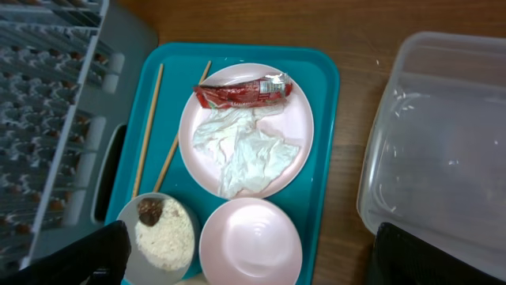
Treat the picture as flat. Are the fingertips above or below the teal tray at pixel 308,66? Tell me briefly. In the picture, the fingertips are below the teal tray at pixel 308,66.
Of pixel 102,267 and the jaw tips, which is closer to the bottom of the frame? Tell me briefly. Pixel 102,267 is closer to the bottom edge than the jaw tips.
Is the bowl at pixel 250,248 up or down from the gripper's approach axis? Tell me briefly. You'd move down.
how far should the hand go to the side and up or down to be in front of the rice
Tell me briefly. Roughly 117 mm to the left and 198 mm down.
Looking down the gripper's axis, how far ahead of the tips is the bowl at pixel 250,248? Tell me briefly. About 168 mm along the axis.
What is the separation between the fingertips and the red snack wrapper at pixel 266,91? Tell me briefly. It measures 250 mm.
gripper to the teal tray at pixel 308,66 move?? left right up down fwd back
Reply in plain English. Estimate: 77 mm to the right, 19 mm up and 289 mm forward.
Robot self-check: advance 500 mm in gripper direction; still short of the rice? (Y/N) N.
